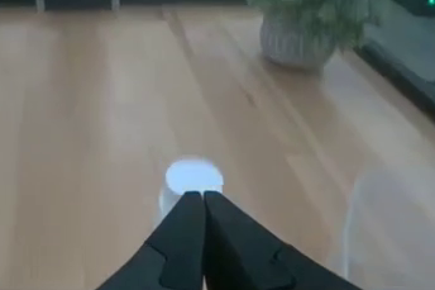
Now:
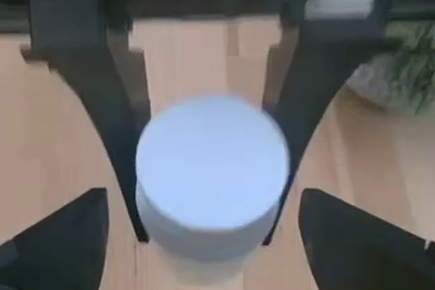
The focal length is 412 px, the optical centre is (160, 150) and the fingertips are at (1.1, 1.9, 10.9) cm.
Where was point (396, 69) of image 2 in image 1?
[296, 26]
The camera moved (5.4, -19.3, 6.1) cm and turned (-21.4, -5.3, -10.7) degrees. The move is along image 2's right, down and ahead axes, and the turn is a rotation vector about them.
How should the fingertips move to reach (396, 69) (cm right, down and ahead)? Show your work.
Same point in image 1: (296, 26)
Lens distortion: small
With the camera's turn undone = (296, 26) rotated by (21.4, 5.3, 10.7) degrees = (417, -141)
Parallax in y = -141 - 69 = -210 px
Pixels from centre = -141 - 150 = -291 px
Depth = (focal length * move down - pixels from centre * move ahead) / parallax = (412 * (-19.3) - (-291) * 6.1) / (-210) = (-7951.6 - (-1775.1)) / (-210) = -6176.5 / (-210) = 29.4 cm
Right of the camera: about 17.1 cm
Down from the camera: about -5.9 cm
Offset = (right, down, depth) - fingertips = (17.1, -5.9, 29.4) - (1.1, 1.9, 10.9) = (16.0, -7.8, 18.5) cm
Between the fingers? no
